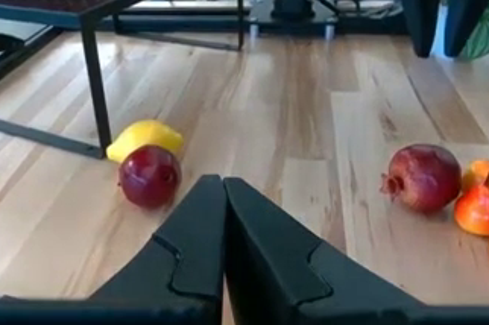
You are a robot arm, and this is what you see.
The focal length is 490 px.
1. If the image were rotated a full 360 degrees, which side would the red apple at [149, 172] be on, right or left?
left
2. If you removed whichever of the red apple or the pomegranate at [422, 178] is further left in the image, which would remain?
the pomegranate
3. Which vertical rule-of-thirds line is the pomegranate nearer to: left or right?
right
